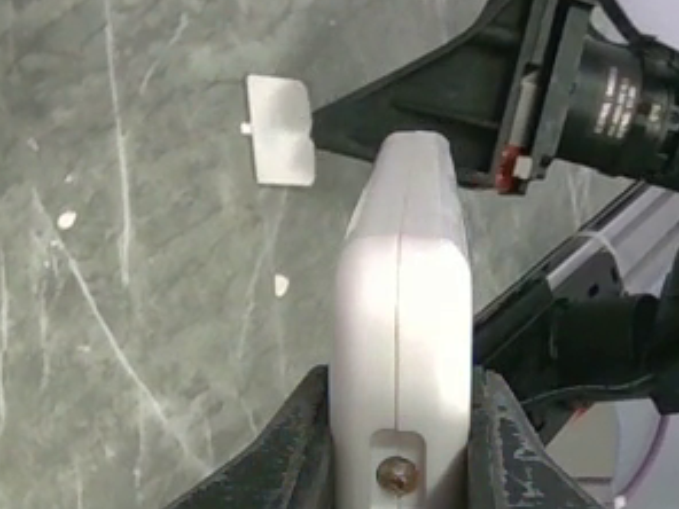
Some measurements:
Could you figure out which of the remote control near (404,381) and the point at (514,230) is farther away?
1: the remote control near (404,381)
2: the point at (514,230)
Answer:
2
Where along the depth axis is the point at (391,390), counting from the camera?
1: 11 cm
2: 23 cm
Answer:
1
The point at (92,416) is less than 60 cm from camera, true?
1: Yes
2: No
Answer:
1
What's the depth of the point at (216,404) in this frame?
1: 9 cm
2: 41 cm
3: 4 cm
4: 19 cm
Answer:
2
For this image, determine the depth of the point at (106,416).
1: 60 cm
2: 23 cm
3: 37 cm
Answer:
3
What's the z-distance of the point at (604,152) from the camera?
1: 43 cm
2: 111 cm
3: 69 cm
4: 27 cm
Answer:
1
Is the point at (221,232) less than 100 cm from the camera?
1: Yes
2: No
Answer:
1
